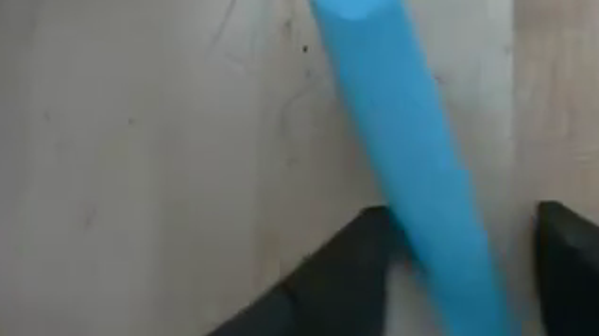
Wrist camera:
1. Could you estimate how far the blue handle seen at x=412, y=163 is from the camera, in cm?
8.4 cm
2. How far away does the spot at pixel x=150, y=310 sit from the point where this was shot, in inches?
3.8 in
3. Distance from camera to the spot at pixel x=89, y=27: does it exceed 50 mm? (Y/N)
Y
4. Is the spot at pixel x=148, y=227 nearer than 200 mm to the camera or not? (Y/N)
Y
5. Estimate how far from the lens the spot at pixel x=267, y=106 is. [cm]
9.1 cm
